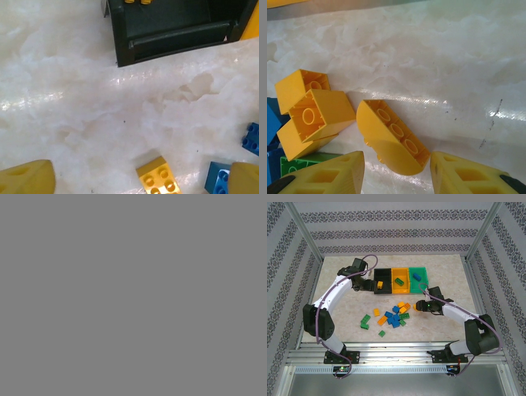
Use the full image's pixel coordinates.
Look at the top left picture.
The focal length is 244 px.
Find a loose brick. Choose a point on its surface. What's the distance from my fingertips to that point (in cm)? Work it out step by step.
Where the fingertips would meet: at (141, 173), depth ≈ 9.4 cm
Loose brick: at (159, 185), depth ≈ 24.2 cm
Ahead = object depth - fingertip depth = 24.2 - 9.4 = 14.8 cm
Right of the fingertips ≈ 1.9 cm
Down from the fingertips ≈ 6.6 cm
Total distance = sqrt(ahead^2 + right^2 + down^2) = sqrt(14.8^2 + 1.9^2 + 6.6^2) = 16.3 cm
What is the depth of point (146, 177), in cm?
23.8
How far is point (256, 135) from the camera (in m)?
0.262
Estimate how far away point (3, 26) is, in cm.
22.4
